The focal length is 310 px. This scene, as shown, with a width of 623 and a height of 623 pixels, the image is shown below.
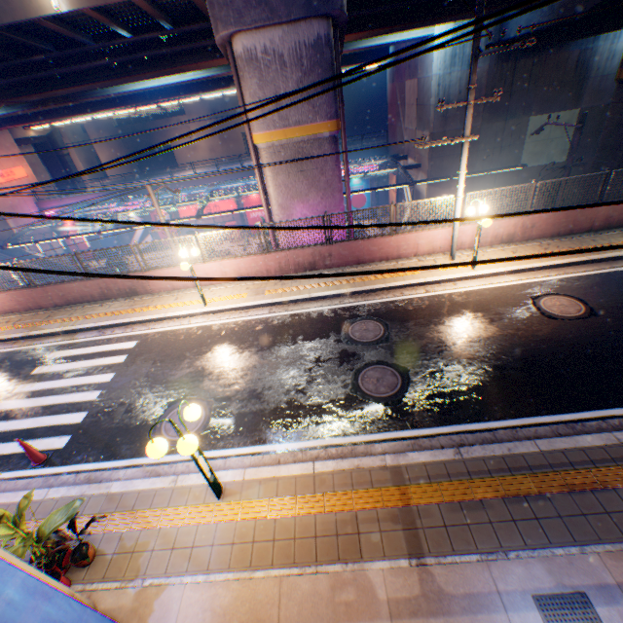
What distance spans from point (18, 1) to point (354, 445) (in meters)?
16.7

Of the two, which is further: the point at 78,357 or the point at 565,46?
the point at 565,46

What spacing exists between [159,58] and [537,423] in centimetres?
1874

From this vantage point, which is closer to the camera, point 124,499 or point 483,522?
point 483,522

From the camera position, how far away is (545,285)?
1009 centimetres

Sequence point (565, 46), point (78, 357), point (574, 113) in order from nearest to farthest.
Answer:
point (78, 357) → point (565, 46) → point (574, 113)

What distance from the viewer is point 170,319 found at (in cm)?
1170

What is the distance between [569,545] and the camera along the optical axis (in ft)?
14.7

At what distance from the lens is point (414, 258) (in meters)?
12.5

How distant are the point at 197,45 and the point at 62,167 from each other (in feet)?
127

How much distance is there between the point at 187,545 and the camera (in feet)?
17.1

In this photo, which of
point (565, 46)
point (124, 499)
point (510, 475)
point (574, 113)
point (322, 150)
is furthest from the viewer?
point (574, 113)

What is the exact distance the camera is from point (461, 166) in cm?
1010

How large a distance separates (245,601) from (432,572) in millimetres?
2724

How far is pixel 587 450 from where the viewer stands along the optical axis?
553 cm

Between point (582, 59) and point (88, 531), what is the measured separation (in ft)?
96.4

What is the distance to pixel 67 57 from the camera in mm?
13422

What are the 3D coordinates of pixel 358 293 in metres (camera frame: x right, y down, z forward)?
(1.70, -0.65, 11.21)

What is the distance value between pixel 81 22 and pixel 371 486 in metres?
18.1

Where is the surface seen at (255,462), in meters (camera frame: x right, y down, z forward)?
(-1.16, 3.14, 6.47)

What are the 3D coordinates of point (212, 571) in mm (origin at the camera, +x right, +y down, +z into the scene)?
(-1540, 4059, 4855)

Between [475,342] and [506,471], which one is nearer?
[506,471]

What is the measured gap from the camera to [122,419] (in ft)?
26.3
